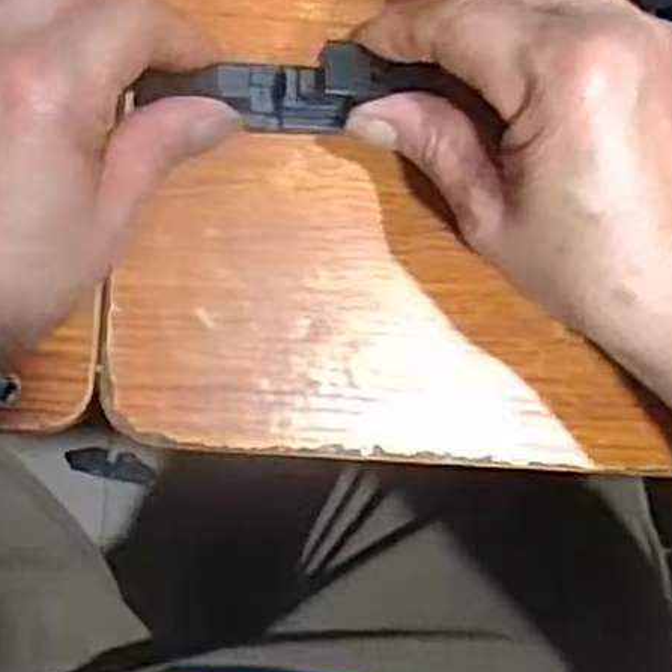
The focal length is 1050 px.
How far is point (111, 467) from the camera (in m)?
0.893
